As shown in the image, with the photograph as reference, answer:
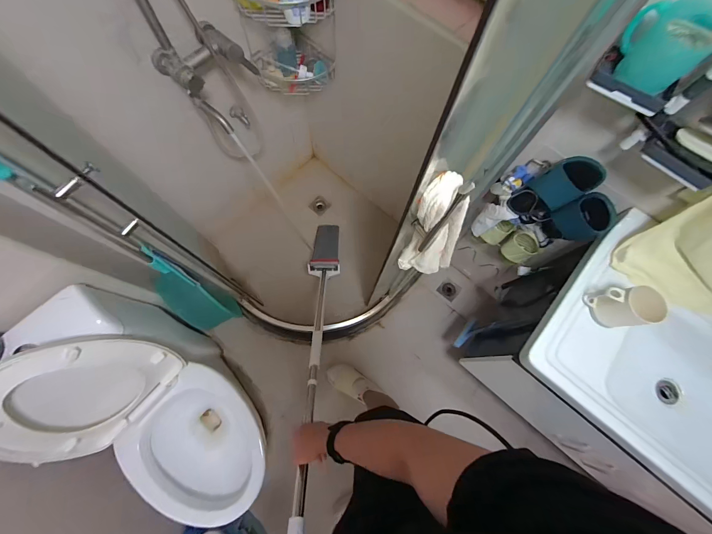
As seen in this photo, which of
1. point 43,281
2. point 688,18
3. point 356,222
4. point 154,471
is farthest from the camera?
point 356,222

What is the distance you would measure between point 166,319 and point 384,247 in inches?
37.34

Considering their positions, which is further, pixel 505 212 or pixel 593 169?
pixel 505 212

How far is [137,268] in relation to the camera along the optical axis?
1.13 metres

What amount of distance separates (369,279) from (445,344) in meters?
0.47

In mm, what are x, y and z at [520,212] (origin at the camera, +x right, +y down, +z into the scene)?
(491, -162, 900)

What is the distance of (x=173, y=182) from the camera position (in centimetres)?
116.9

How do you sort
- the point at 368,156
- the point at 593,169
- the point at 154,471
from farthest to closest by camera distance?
the point at 368,156
the point at 154,471
the point at 593,169

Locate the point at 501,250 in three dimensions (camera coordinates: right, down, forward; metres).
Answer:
(0.507, -0.059, 1.052)

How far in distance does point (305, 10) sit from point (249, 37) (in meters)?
0.27

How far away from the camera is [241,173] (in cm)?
126.1

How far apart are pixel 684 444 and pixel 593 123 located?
0.82m

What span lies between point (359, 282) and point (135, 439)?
99.1cm

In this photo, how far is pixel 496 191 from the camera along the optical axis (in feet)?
2.91

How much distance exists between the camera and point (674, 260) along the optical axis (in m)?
0.68

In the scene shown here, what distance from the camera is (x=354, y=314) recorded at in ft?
4.82

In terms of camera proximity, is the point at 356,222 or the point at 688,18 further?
the point at 356,222

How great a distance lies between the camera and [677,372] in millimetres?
751

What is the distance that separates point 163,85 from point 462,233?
1208 mm

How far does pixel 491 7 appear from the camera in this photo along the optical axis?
233 millimetres

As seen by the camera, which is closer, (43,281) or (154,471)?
(43,281)

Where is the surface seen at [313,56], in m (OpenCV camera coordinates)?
(-0.156, -0.774, 1.108)

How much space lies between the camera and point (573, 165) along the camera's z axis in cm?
69.2
